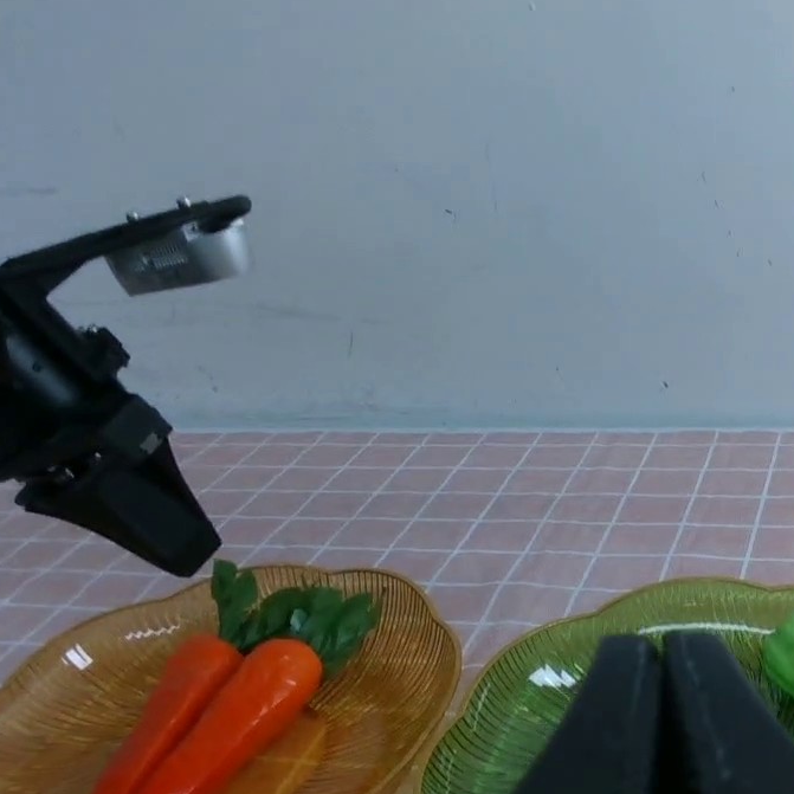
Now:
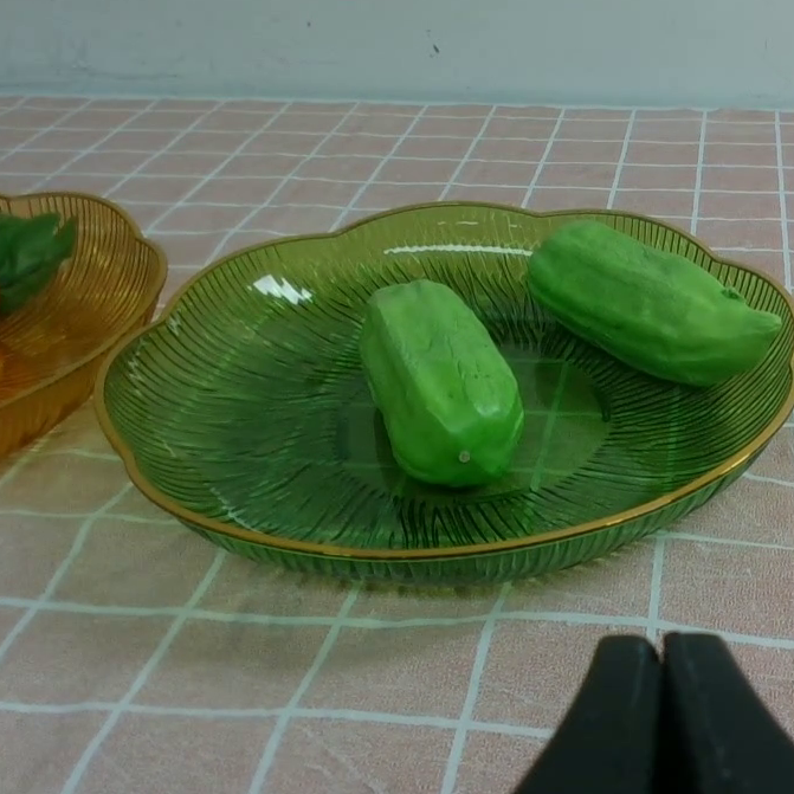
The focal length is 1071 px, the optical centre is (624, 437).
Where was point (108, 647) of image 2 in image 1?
out of view
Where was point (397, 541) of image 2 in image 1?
out of view
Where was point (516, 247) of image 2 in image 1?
[752, 625]
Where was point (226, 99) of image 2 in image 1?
[486, 431]
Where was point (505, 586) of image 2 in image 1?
out of view
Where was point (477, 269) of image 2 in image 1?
[717, 643]
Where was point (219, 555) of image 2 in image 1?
out of view
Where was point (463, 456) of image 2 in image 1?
out of view
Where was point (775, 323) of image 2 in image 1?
out of view
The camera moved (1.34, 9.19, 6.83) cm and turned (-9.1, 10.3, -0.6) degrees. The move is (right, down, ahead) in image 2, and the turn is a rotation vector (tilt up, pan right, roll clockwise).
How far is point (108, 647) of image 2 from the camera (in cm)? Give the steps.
In image 1: out of view, so can't triangulate
Depth ≈ 32.2 cm
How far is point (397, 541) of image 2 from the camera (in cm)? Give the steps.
In image 1: out of view, so can't triangulate
Depth ≈ 36.1 cm
